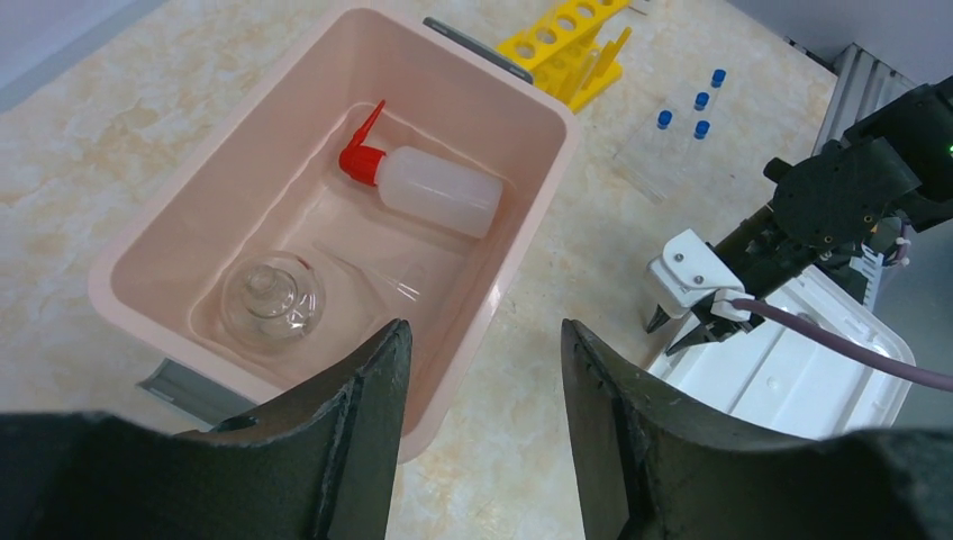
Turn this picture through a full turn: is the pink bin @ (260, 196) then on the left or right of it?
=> left
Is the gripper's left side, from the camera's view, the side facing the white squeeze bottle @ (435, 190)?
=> yes
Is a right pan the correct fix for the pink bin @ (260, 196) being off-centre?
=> no
